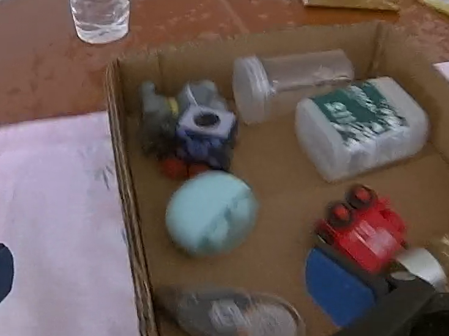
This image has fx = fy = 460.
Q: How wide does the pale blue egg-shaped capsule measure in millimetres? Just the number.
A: 56
